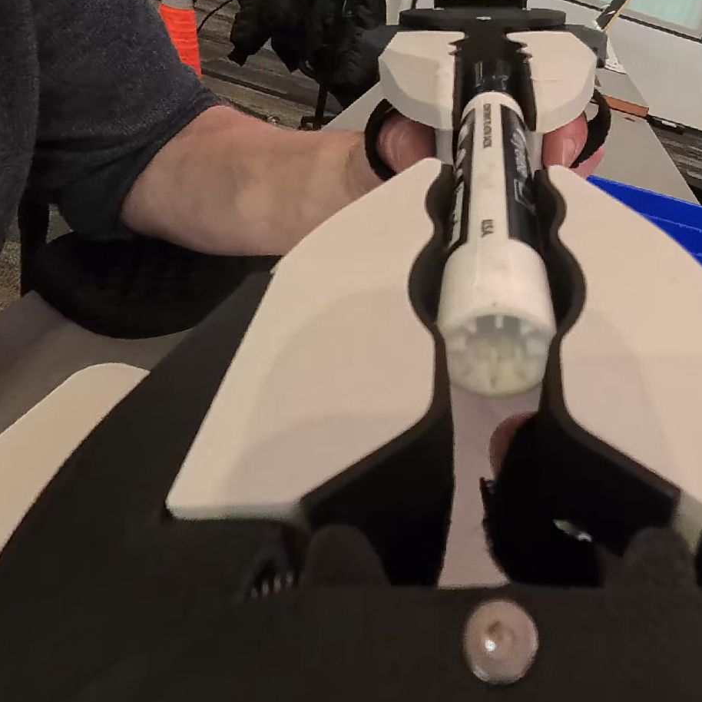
1. i need the depth for point (316, 485)
In mm, please. Return JSON.
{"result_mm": 72}
2. What is the distance between the camera and point (276, 508)? In mm, please. Return JSON.
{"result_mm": 72}
3. does point (445, 11) sit closer to the lens than point (177, 71) does
Return JSON.
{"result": true}
4. closest to cam between point (375, 250) and point (132, 355)? Return JSON.
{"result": "point (375, 250)"}
5. Guess how far point (282, 618) is from the lens. In mm, please. Return JSON.
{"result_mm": 60}
6. Please determine how far apart point (375, 250) and point (445, 11) are. In mm, please. Return JSON.
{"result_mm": 205}
